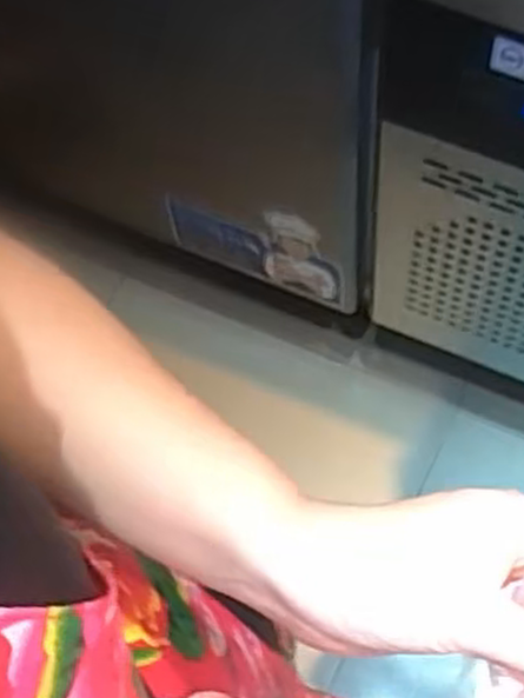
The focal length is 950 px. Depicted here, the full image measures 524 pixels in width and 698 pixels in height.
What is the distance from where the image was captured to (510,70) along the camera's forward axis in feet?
2.877

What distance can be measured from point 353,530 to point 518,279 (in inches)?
33.99

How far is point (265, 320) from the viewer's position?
1564 millimetres

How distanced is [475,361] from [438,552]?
100.8 cm

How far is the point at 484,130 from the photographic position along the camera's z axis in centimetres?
95.4

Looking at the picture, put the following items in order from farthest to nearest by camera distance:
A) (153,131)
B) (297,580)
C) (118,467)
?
(153,131)
(118,467)
(297,580)

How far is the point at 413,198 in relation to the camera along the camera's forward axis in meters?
1.094

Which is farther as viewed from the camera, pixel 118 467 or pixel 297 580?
pixel 118 467

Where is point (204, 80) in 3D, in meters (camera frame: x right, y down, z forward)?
(-0.062, -0.305, 1.137)

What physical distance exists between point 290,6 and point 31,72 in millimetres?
421

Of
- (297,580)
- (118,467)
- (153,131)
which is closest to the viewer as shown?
(297,580)

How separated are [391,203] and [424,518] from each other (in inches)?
33.34

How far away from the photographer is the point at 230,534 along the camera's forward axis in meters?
0.335

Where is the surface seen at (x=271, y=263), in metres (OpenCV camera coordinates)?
(0.016, -0.117, 1.341)

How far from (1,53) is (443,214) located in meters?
0.581

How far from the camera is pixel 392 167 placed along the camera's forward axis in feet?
3.510

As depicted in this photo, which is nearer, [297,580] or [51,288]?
[297,580]

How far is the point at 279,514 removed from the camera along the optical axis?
1.096 feet

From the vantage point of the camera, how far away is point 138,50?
1.153 metres

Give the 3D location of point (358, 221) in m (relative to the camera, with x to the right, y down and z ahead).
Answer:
(0.122, -0.155, 1.186)

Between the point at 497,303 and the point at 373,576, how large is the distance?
3.024 ft

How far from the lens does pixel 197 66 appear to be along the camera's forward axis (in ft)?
3.690

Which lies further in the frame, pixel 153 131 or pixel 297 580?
pixel 153 131
